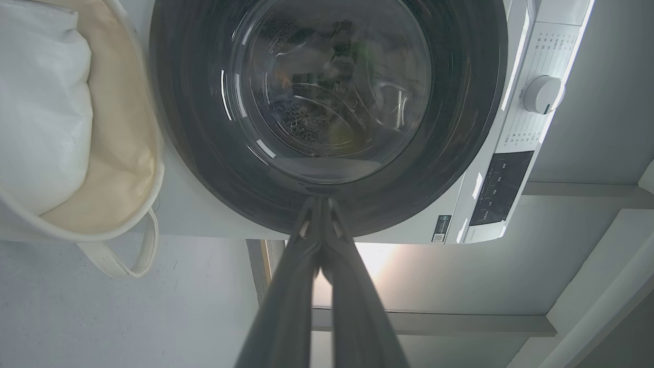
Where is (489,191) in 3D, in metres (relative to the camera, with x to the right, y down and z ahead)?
(0.300, 0.015, 0.481)

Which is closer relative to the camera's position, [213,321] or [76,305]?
[76,305]

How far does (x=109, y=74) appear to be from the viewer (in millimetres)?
376

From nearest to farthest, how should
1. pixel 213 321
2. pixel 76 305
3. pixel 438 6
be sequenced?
1. pixel 438 6
2. pixel 76 305
3. pixel 213 321

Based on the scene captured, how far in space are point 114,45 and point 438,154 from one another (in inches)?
20.15

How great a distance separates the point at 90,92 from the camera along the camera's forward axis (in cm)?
39.1

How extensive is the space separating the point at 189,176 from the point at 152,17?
271 mm

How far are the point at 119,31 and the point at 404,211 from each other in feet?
1.66

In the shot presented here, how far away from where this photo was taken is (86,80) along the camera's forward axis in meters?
0.38

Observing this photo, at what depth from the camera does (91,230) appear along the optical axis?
1.009ft

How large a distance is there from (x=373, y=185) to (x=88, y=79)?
48.0 cm

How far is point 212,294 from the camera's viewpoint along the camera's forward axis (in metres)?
1.12

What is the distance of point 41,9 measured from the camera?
11.74 inches

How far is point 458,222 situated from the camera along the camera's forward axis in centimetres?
51.6

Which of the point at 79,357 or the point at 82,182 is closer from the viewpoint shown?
the point at 82,182

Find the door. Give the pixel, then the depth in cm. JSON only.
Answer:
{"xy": [201, 151], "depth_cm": 41.0}

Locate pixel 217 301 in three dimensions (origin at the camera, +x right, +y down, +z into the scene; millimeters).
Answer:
(-493, 530, 1180)

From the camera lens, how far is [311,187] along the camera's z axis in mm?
444
